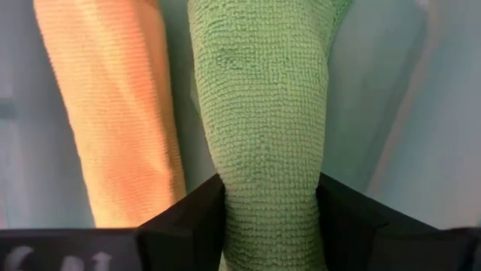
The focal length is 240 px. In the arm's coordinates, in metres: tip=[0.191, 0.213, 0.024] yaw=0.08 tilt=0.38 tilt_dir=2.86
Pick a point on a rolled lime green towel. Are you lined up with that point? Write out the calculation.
Rolled lime green towel: at (262, 113)
Where the gripper would land: (265, 180)
Offset right in the picture ≈ 0.004 m
Offset up in the picture ≈ 0.033 m
Picture right, in the arm's axes = (cos(yaw), sin(yaw)) = (cos(0.08), sin(0.08)) = (0.997, 0.080)
Picture up, in the arm's axes = (-sin(yaw), cos(yaw)) = (-0.080, 0.997)
Move = offset right × picture right + offset up × picture up = 0.004 × (0.997, 0.080) + 0.033 × (-0.080, 0.997) = (0.001, 0.033) m
Target = tip + move = (0.191, 0.213) + (0.001, 0.033) = (0.192, 0.246) m
Length of the move = √(0.001² + 0.033²) = 0.033 m
Lined up (within 0.02 m)? 0.033 ≥ 0.02, so no
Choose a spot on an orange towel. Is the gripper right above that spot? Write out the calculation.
Orange towel: at (113, 113)
Where the gripper would land: (265, 180)
Offset right in the picture ≈ -0.068 m
Offset up in the picture ≈ 0.030 m
Picture right, in the arm's axes = (cos(yaw), sin(yaw)) = (cos(0.08), sin(0.08)) = (0.997, 0.080)
Picture up, in the arm's axes = (-sin(yaw), cos(yaw)) = (-0.080, 0.997)
Move = offset right × picture right + offset up × picture up = -0.068 × (0.997, 0.080) + 0.030 × (-0.080, 0.997) = (-0.070, 0.024) m
Target = tip + move = (0.191, 0.213) + (-0.070, 0.024) = (0.121, 0.237) m
Length of the move = √((-0.070)² + 0.024²) = 0.074 m
Lined up (within 0.02 m)? 0.074 ≥ 0.02, so no
